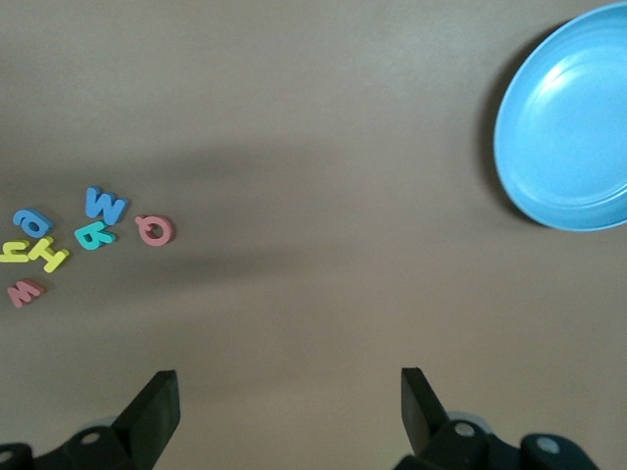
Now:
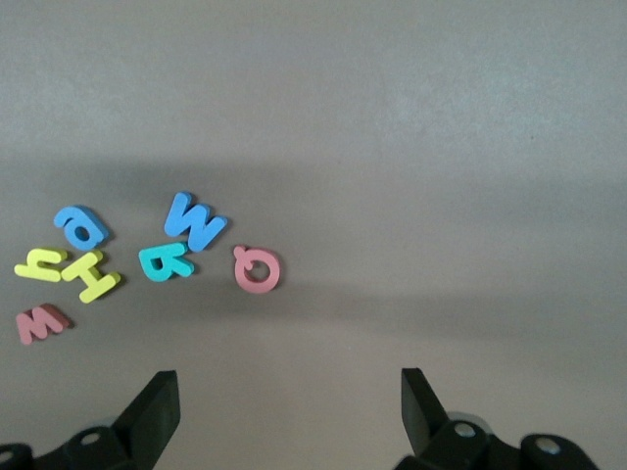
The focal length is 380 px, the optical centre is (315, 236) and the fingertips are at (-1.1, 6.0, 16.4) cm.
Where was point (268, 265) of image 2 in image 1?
[160, 225]
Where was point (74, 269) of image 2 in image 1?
[36, 251]
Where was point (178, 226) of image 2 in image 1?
[95, 210]
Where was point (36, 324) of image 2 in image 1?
[22, 293]
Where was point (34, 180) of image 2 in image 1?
out of view
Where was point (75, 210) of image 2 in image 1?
[25, 211]
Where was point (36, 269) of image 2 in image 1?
[11, 256]
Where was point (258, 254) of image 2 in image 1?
[151, 219]
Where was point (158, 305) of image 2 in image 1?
[97, 265]
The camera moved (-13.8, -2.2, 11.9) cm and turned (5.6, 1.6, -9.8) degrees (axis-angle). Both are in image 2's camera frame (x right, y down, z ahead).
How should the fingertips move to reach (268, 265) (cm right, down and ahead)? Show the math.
Match in image 1: (160, 225)
Lens distortion: small
With the camera's turn undone = (160, 225) rotated by (-5.6, -1.6, 9.8) degrees = (149, 235)
Disparity in x = 149 - 268 = -119 px
Pixels from centre = 149 - 315 = -166 px
Depth = (focal length * move right - pixels from centre * move ahead) / disparity = (380 * (-13.8) - (-166) * 11.9) / (-119) = (-5244 - (-1975.4)) / (-119) = -3268.6 / (-119) = 27.5 cm
Right of the camera = (x - centre x) * depth / focal length = (268 - 315) * 27.5 / 380 = -3.4 cm
Down from the camera = (y - centre y) * depth / focal length = (265 - 236) * 27.5 / 380 = 2.1 cm
From the fingertips = (right, down, depth) - fingertips = (-3.4, 2.1, 27.5) - (-1.1, 6.0, 16.4) = (-2.3, -3.9, 11.1) cm
Between the fingers? no
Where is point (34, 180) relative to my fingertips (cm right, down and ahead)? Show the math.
Match in image 1: out of view, so can't triangulate
Depth by eye: about 26.5 cm
Right of the camera: about -19.8 cm
Down from the camera: about -3.9 cm
From the fingertips = (right, down, depth) - fingertips = (-19.8, -3.9, 26.5) - (-1.1, 6.0, 16.4) = (-18.7, -9.9, 10.1) cm
Between the fingers? no
